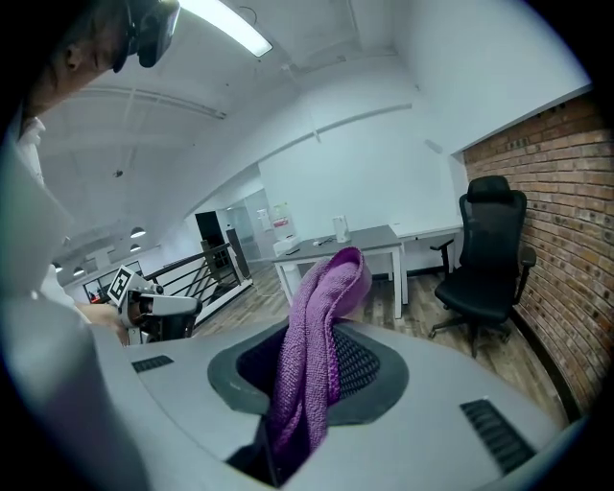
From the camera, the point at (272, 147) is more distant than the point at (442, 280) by 0.47 m.
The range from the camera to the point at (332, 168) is 1.66 m.
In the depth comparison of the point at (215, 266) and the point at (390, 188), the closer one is the point at (390, 188).
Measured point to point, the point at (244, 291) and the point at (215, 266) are 1.45 m apart.
